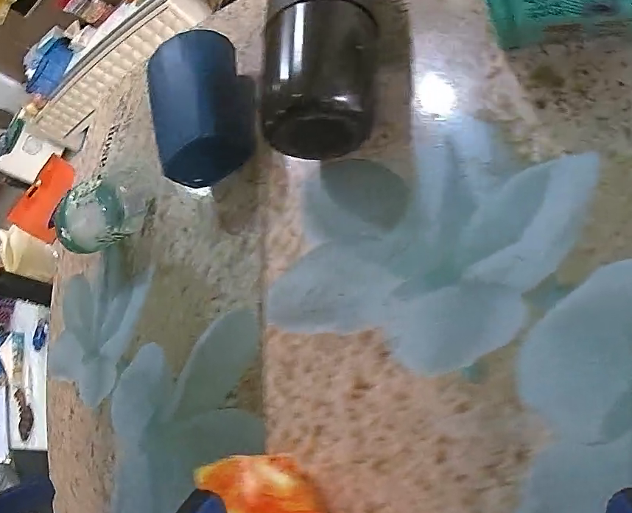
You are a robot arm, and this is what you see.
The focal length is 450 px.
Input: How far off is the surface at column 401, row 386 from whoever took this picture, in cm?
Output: The depth is 21.9cm.
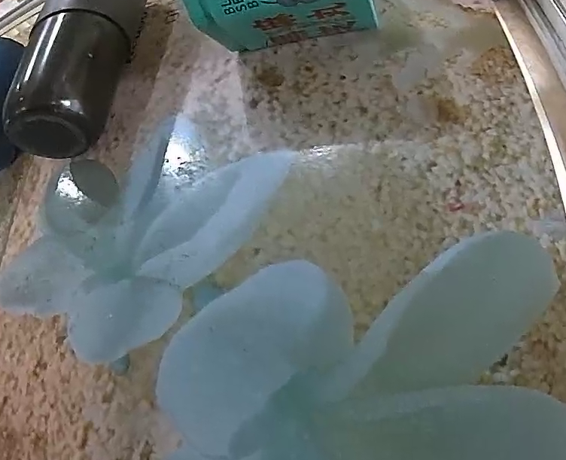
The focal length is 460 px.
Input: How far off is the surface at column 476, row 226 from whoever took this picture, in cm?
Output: The depth is 18.4cm.
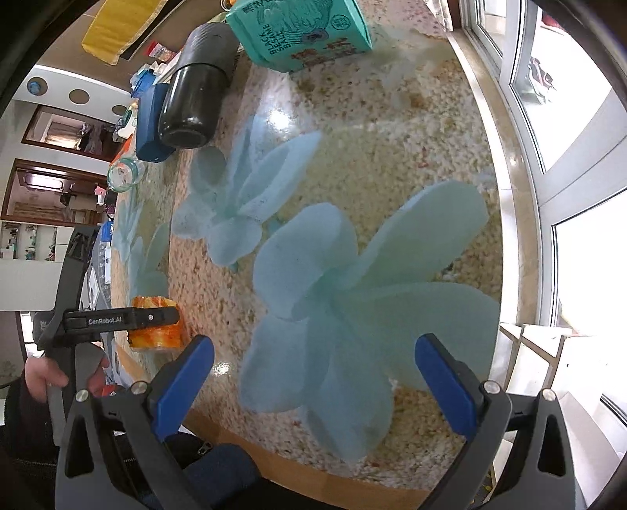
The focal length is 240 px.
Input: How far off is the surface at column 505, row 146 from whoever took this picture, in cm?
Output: The depth is 43.3cm.
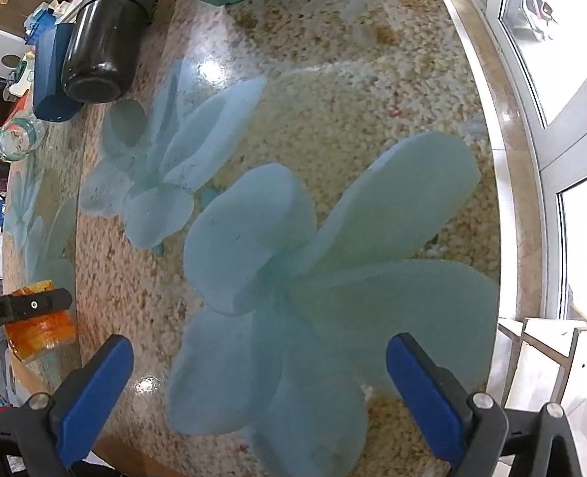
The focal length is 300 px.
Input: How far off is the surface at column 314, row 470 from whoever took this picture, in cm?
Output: The depth is 14.4cm.
